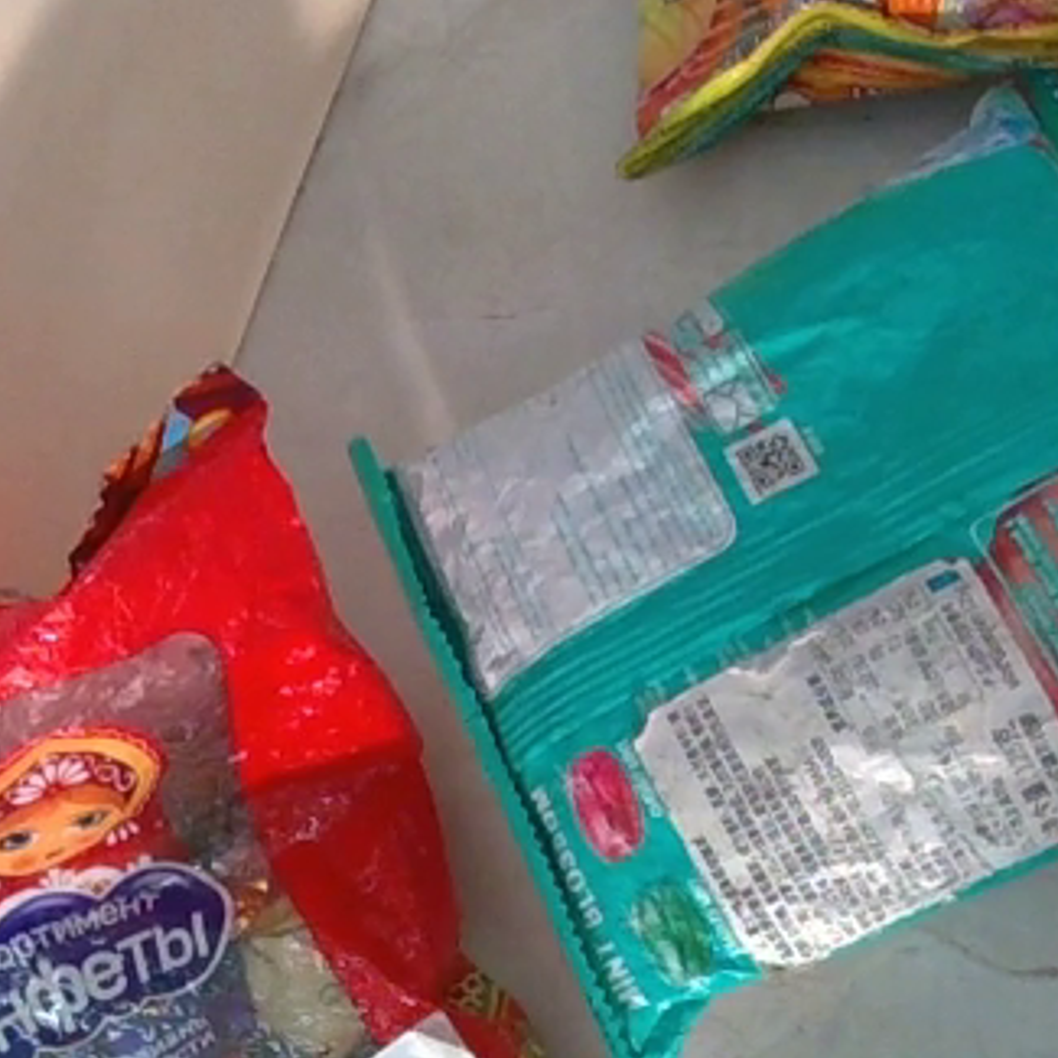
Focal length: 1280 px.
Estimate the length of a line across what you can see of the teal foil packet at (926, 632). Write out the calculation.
Actual size ≈ 11.1 cm
Opposite edges: (751, 270), (1038, 861)
Size in pixels = sqrt((1038 - 751)^2 + (861 - 270)^2) = 657 px
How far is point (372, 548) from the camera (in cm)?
28.7
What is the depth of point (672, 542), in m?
0.215
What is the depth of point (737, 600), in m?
0.208
